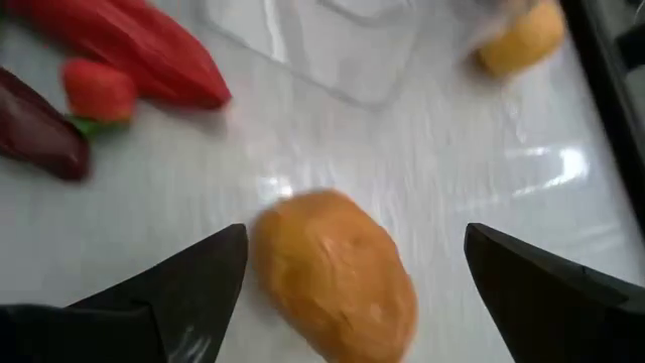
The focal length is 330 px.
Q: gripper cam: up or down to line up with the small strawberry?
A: up
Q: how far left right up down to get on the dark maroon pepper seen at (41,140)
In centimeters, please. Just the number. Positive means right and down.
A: (-13.6, -2.3)
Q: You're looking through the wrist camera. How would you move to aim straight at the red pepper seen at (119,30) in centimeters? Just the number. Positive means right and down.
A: (-11.2, -7.0)
